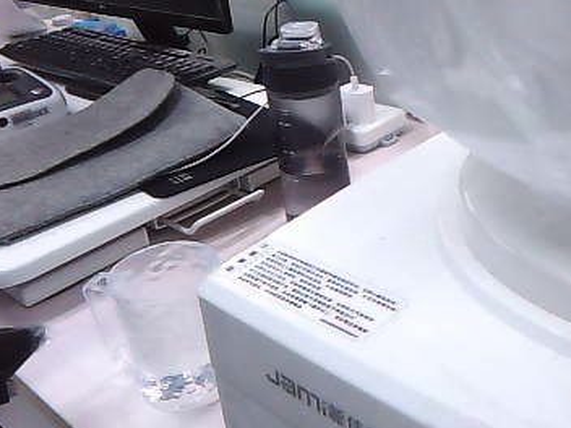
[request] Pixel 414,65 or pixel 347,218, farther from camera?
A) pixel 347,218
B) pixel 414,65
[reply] A
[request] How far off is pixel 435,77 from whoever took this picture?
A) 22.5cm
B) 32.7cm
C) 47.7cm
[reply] A
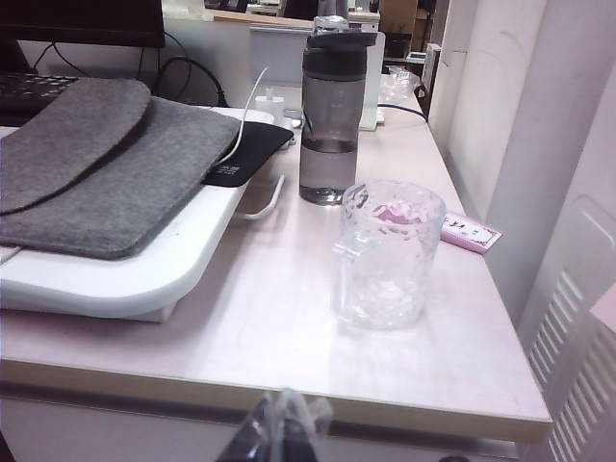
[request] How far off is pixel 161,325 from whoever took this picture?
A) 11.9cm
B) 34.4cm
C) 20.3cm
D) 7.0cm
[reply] B
